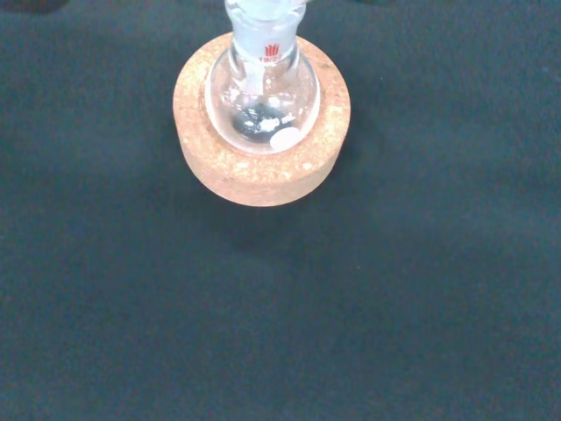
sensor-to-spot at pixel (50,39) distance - 27.2 cm
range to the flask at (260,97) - 21.4 cm
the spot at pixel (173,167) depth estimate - 25.4 cm
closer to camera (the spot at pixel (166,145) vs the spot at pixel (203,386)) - the spot at pixel (203,386)
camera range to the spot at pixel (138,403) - 21.8 cm
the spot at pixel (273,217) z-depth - 24.9 cm
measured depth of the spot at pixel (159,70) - 27.1 cm
